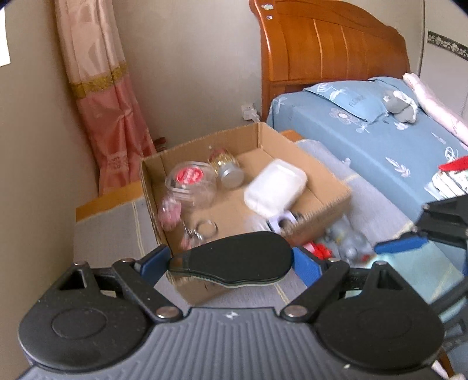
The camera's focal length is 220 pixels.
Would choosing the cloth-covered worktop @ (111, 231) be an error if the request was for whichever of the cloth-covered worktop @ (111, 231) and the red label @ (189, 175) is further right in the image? yes
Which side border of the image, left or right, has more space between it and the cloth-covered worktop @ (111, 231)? right
